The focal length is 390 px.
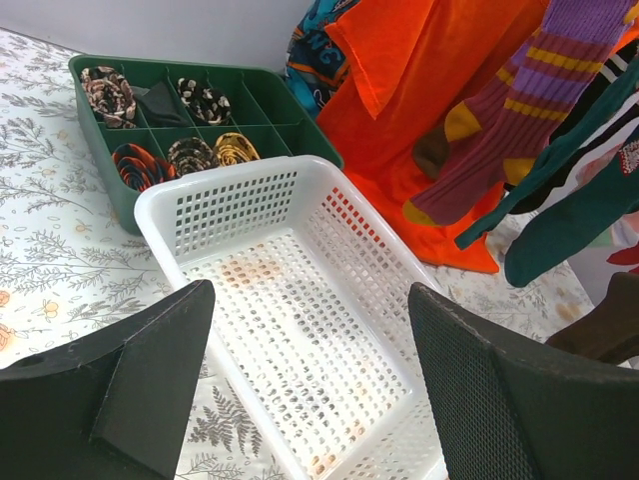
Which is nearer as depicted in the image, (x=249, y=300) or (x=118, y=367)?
(x=118, y=367)

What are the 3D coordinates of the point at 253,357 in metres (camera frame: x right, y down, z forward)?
(-0.062, 0.120, 0.414)

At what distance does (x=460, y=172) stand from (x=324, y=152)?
198mm

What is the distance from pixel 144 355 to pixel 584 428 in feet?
0.281

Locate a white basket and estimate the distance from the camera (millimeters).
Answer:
(225, 212), 447 millimeters

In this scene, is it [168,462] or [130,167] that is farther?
[130,167]

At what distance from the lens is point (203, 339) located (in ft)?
0.458

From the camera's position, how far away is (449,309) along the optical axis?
111mm

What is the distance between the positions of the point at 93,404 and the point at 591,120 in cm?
42.2

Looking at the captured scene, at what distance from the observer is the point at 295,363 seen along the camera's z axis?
42.9cm

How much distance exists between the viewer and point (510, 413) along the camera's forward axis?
2.84 inches

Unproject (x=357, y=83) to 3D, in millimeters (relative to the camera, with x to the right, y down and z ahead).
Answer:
(60, -206, 504)

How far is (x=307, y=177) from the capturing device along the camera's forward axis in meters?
0.501

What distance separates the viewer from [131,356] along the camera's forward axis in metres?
0.085

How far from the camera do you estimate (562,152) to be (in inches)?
14.41

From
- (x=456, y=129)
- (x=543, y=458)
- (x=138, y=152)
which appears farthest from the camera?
(x=456, y=129)

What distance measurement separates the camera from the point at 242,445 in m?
0.361

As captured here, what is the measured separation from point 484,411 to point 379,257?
40.3cm
